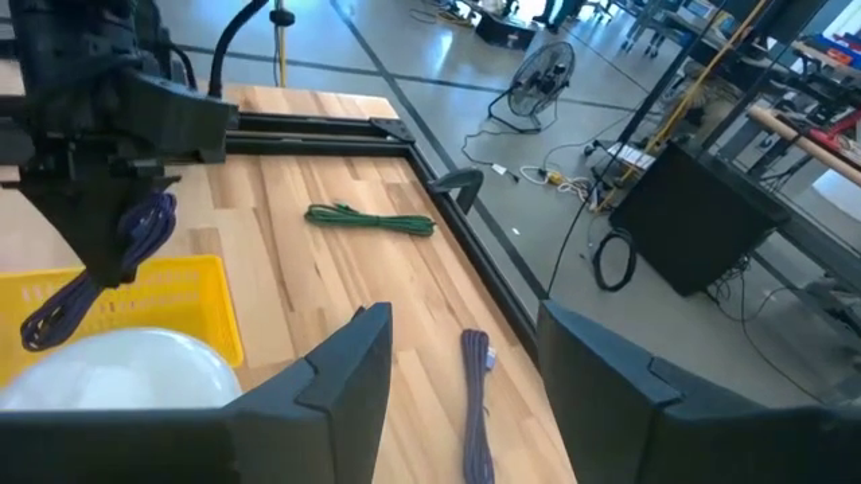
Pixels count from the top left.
How far sideways must you move the gripper to be aligned with the basket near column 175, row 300? [cm] My estimate is 23.4 centimetres to the left.
How far in front of the end effector tip, along its axis, is the basket? [cm] Something like 24.5 centimetres.
